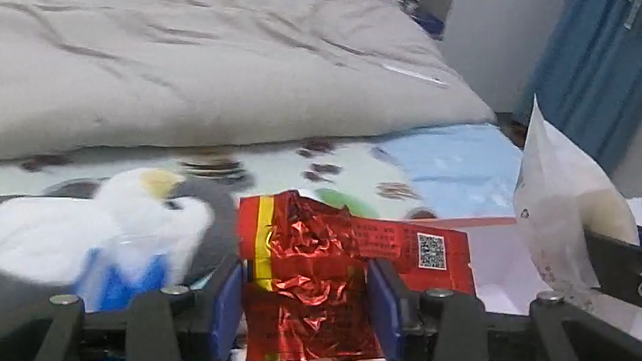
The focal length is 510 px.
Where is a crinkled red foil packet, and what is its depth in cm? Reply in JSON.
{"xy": [307, 250], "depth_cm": 14.5}
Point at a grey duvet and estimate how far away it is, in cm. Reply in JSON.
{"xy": [123, 39], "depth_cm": 79.9}
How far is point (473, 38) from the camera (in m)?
2.10
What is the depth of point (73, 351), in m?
0.08
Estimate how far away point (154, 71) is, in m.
0.71
